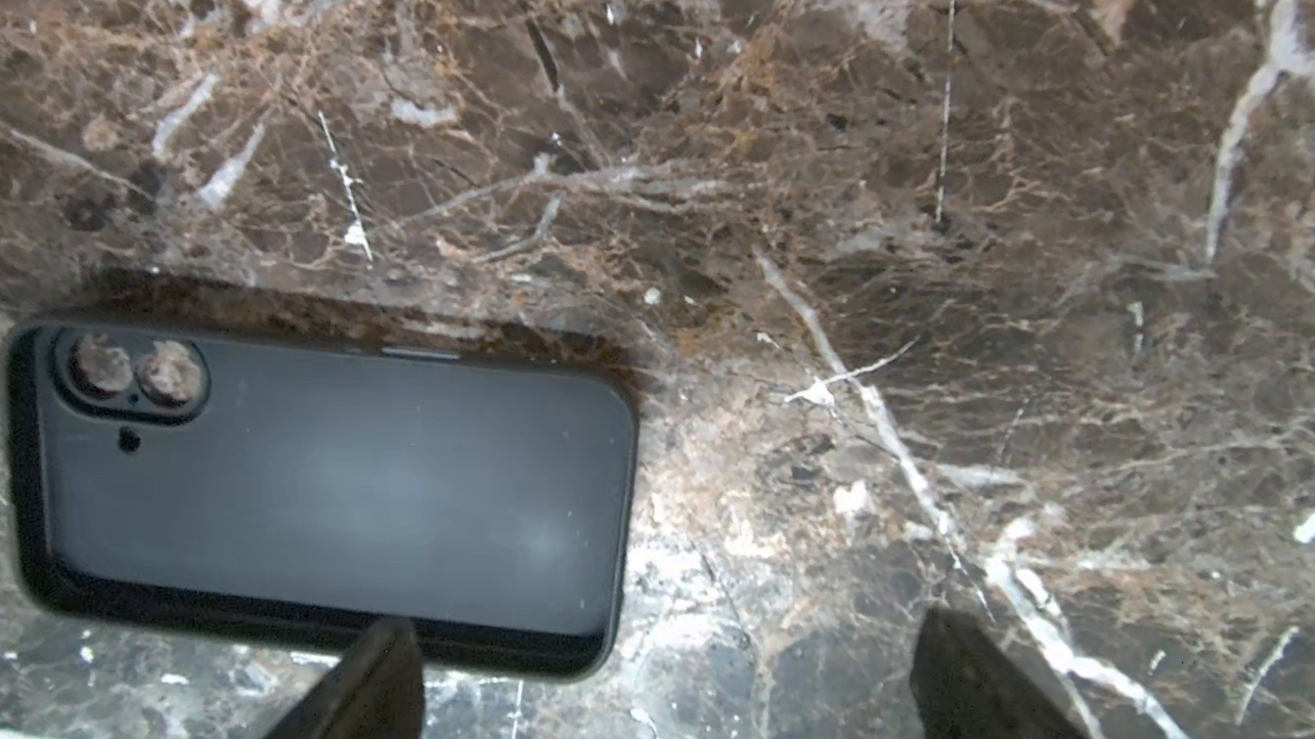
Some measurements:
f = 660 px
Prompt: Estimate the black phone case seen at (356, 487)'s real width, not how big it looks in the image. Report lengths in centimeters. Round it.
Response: Probably around 8 cm.

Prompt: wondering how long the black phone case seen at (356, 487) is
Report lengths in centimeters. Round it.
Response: Around 15 cm, longest side.

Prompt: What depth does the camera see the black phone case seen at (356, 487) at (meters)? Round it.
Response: Its depth is about 0.17 m.

